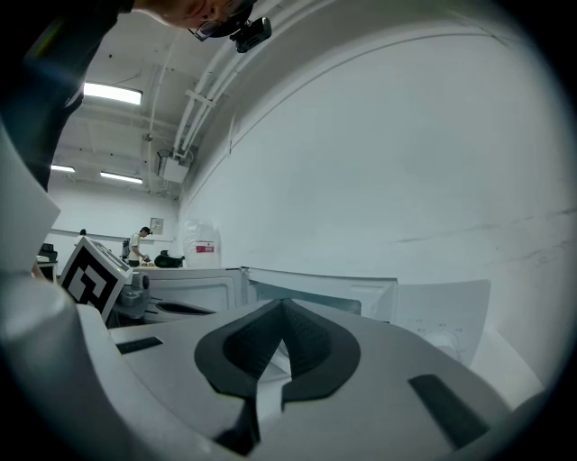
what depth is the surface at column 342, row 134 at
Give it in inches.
20.1 in.
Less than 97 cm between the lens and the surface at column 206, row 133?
No.
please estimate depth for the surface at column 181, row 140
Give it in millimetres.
1698 mm.
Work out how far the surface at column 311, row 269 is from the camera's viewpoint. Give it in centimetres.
56.4 cm.
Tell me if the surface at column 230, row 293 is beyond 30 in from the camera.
No.
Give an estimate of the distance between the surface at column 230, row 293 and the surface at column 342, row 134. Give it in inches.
28.8 in.
